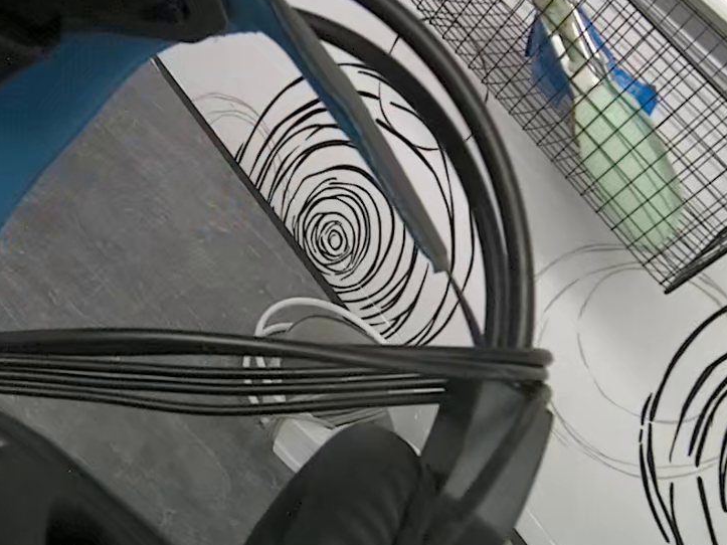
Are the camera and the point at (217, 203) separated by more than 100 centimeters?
no

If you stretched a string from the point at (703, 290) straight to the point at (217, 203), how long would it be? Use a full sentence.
From the point at (703, 290) to the point at (217, 203) it is 45.4 centimeters.

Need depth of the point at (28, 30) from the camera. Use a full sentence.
Measured from the camera, the point at (28, 30) is 11.1 centimeters away.

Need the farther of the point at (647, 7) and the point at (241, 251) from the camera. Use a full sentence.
Between the point at (241, 251) and the point at (647, 7), the one that lies farther from the camera is the point at (241, 251).

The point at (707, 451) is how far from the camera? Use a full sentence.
The distance from the camera to the point at (707, 451) is 60.9 centimeters.

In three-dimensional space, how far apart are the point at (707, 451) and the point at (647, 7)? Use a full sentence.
The distance separating the point at (707, 451) and the point at (647, 7) is roughly 34.0 centimeters.

